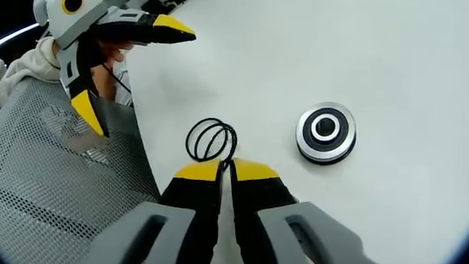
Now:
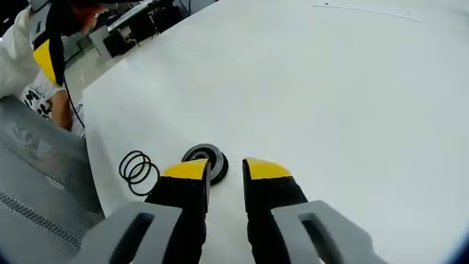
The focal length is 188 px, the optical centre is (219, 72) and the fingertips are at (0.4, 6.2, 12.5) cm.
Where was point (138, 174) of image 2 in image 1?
[215, 147]
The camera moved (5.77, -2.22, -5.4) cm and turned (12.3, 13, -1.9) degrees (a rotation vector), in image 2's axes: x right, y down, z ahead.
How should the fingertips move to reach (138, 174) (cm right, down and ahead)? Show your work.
Match in image 1: (215, 147)
Lens distortion: too large to triangulate
Estimated depth ≈ 18.2 cm
Right of the camera ≈ -9.5 cm
Down from the camera ≈ 11.9 cm
Offset = (right, down, depth) - fingertips = (-9.5, 11.9, 18.2) - (0.4, 6.2, 12.5) = (-9.9, 5.7, 5.7) cm
Between the fingers? no
